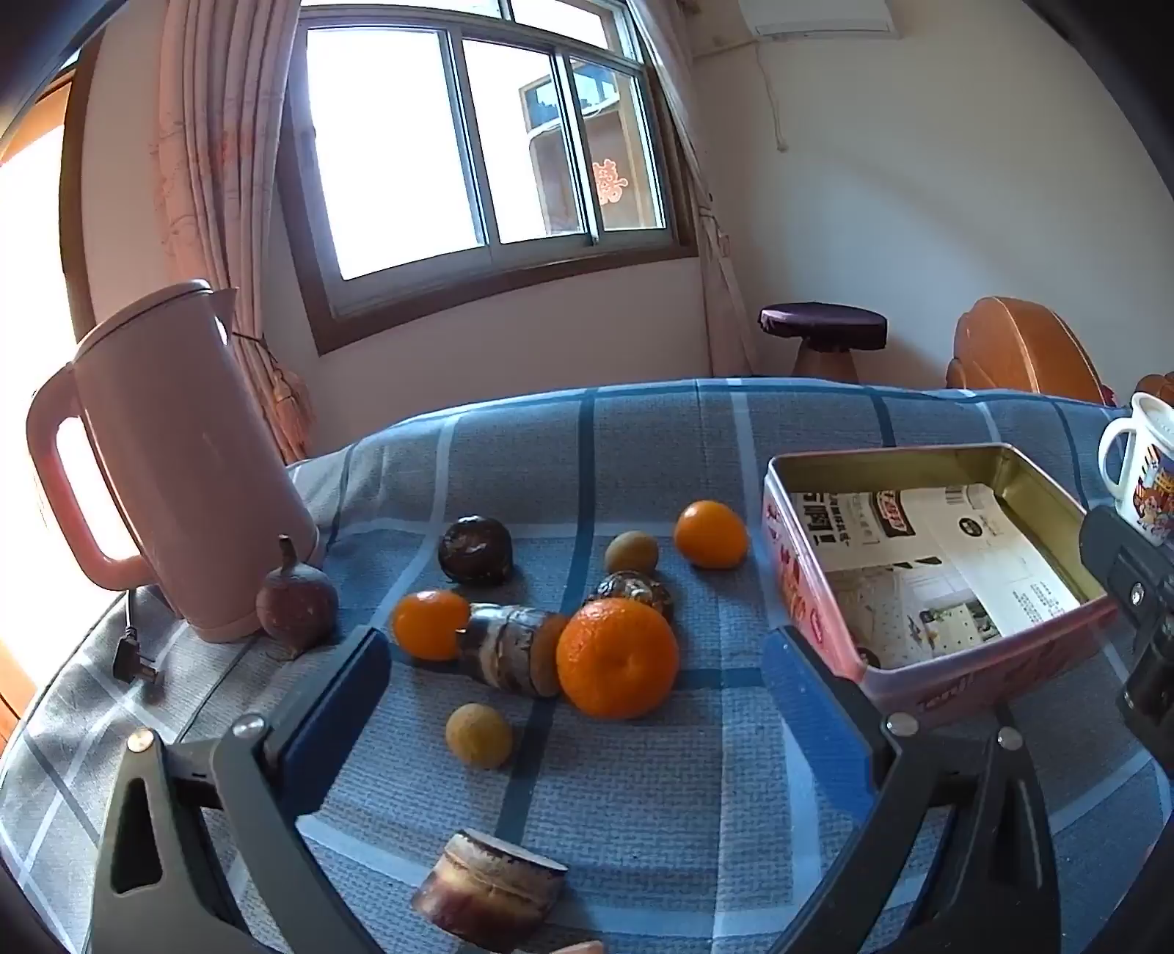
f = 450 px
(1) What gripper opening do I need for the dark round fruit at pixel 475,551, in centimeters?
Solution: I'd say 4.3 centimeters.
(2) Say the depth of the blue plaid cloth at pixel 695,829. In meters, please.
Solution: Around 0.119 meters.
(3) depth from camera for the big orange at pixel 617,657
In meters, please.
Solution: 0.154 meters or so.
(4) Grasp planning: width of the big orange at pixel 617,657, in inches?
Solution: Roughly 1.8 inches.
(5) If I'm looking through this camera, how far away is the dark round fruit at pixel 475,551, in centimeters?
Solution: The camera is 24.6 centimeters from the dark round fruit at pixel 475,551.
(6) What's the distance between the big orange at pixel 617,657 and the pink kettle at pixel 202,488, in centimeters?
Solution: That's roughly 26.3 centimeters.
